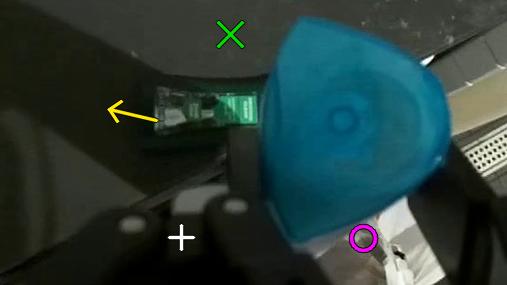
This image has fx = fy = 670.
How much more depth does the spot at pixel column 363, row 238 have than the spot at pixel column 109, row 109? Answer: 703 mm
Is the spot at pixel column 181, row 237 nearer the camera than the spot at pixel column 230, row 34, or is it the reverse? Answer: the spot at pixel column 181, row 237
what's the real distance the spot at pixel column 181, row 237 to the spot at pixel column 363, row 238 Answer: 1053 mm
